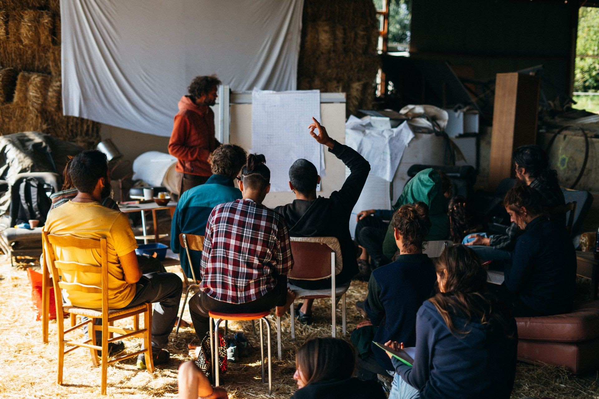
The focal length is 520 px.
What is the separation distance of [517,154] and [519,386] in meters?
1.65

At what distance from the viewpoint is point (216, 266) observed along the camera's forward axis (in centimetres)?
253

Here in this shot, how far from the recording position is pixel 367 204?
5969 millimetres

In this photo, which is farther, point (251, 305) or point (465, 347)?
point (251, 305)

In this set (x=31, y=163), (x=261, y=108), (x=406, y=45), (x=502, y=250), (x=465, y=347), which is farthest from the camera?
(x=406, y=45)

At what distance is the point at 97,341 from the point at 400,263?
189cm

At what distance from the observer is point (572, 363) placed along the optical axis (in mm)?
2928

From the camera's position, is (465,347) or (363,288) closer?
(465,347)

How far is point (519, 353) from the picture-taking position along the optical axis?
309 cm

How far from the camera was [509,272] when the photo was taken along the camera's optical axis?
3025 mm

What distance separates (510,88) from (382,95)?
3.38 meters

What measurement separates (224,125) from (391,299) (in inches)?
108

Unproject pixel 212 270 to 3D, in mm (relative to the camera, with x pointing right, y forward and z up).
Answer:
(-422, 2551, -345)

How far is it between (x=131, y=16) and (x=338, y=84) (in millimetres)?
2978

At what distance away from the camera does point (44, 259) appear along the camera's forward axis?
108 inches

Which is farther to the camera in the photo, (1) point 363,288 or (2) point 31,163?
(2) point 31,163

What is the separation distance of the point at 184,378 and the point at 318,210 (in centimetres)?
161

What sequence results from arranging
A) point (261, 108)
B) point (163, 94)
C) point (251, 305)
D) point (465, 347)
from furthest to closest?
point (163, 94) > point (261, 108) > point (251, 305) > point (465, 347)

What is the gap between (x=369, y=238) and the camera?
4.32 m

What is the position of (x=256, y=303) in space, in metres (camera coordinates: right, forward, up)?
(-0.21, 2.57, -0.51)

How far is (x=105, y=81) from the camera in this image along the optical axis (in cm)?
673

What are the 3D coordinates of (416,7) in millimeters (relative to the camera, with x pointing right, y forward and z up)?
(2094, 9320, 3431)

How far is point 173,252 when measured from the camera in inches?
143
